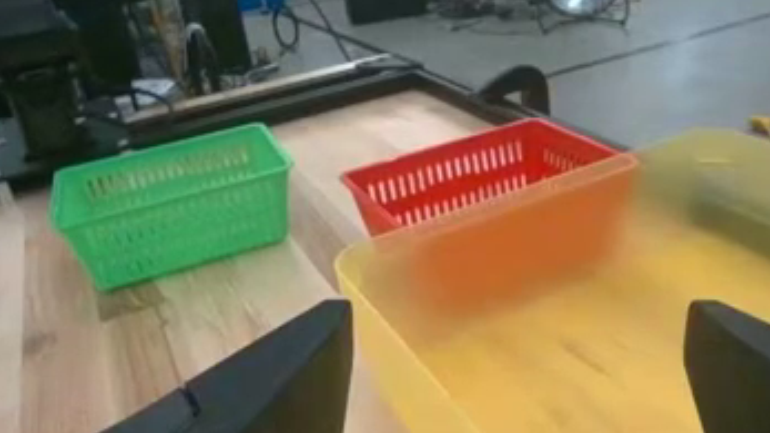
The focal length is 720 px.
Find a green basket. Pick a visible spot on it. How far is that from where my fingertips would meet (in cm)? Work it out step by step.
Where the fingertips would meet: at (523, 325), depth ≈ 10.9 cm
Green basket: at (167, 207), depth ≈ 46.1 cm
Forward = object depth - fingertip depth = 46.1 - 10.9 = 35.2 cm
Right of the fingertips ≈ -19.3 cm
Down from the fingertips ≈ -1.5 cm
Distance = sqrt(forward^2 + right^2 + down^2) = sqrt(35.2^2 + (-19.3)^2 + (-1.5)^2) = 40.2 cm
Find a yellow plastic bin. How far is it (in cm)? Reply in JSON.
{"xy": [531, 383], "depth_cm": 34.6}
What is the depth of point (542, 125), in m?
0.50
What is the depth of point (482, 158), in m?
0.50
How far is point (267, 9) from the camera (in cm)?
487.6
